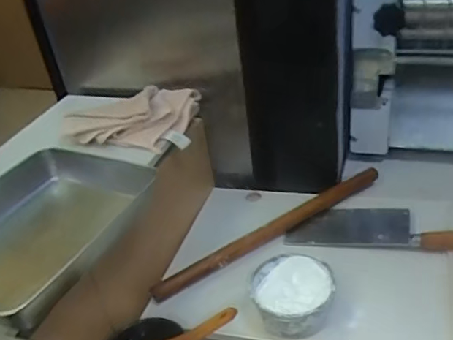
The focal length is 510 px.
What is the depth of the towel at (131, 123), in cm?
95.8
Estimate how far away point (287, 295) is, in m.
0.793
